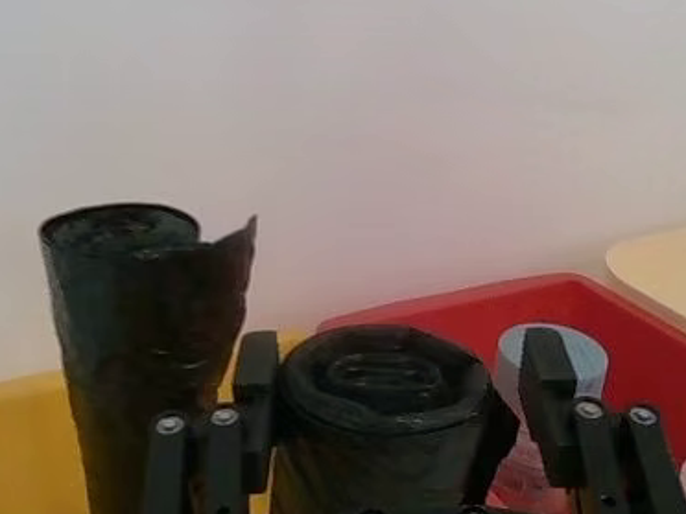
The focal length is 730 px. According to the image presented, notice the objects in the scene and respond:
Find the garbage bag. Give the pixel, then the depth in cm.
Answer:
(378, 428), 16.0 cm

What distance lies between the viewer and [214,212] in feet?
1.31

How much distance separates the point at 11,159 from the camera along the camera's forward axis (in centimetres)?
35.2

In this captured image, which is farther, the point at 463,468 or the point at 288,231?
the point at 288,231

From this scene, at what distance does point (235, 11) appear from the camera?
365mm

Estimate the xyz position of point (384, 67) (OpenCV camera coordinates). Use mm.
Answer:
(24, -106, 408)

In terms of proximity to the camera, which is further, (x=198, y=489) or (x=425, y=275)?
(x=425, y=275)

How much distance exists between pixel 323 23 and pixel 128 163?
12.3cm

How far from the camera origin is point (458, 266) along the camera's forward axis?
484 millimetres

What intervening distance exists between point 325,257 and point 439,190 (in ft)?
0.27

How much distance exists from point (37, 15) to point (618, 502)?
1.027 ft

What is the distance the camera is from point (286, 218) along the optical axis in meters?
0.42

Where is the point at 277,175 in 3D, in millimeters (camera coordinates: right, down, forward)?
(-36, -45, 407)

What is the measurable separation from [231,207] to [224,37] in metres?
0.09

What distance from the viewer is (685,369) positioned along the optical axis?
1.282ft

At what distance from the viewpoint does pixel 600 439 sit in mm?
149

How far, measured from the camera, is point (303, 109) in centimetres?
39.8
